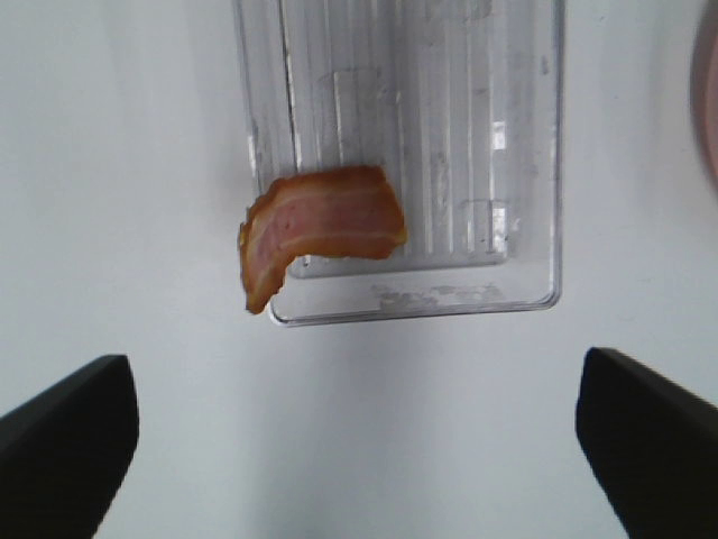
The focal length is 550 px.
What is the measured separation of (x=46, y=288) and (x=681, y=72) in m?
0.339

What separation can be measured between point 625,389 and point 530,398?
22.8 cm

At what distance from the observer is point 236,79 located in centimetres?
26.7

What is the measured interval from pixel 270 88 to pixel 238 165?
4.1 centimetres

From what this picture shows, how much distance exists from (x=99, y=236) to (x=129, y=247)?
0.050 feet

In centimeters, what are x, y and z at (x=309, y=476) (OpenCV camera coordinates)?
(-2.7, 13.2, 31.6)

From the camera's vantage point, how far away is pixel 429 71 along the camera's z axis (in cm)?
27.4

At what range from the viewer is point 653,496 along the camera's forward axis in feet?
0.315

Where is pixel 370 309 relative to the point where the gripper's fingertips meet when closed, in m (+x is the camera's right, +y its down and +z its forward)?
(0.006, -0.002, 0.133)

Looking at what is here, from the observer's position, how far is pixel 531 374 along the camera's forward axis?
31.4 cm

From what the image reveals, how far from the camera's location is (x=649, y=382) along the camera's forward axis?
0.101m

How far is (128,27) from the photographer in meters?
0.259

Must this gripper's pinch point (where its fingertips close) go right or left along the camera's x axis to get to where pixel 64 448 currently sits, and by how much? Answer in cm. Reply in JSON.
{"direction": "left", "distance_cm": 4.8}

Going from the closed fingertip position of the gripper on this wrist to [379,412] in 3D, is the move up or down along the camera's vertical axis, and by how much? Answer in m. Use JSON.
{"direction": "down", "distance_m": 0.063}

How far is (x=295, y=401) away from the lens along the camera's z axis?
306 mm

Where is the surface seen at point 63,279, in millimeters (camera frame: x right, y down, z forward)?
(-148, 17, 281)

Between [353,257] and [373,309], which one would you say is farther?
[353,257]

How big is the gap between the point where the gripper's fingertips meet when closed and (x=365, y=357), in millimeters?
186

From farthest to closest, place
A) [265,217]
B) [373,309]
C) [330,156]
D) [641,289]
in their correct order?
[641,289] > [330,156] > [373,309] > [265,217]

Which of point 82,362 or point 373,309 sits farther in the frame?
point 82,362

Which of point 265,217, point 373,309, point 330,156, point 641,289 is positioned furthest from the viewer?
point 641,289

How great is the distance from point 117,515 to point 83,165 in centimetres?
19.4

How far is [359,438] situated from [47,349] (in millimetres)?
172

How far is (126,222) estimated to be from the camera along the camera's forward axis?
0.278 meters

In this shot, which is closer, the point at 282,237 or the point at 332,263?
the point at 282,237

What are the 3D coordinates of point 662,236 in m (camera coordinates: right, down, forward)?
(0.165, -0.004, 0.303)

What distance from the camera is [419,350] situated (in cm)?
30.6
